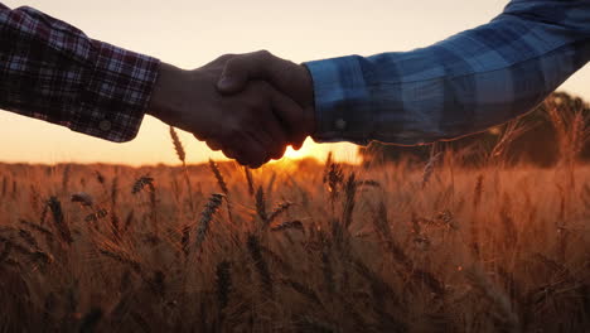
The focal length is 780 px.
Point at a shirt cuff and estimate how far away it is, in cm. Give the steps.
Pixel: (115, 92)
Opposite edges: (100, 136), (129, 51)
Apparent span = sqrt((129 - 100)^2 + (136 - 51)^2) = 90 px
Real span: about 10.0 cm
Depth = focal length * real span / apparent span = 780 * 10.0 / 90 = 86.7 cm
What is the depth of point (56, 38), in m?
0.812
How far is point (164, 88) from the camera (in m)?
0.887
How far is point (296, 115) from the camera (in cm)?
92.8
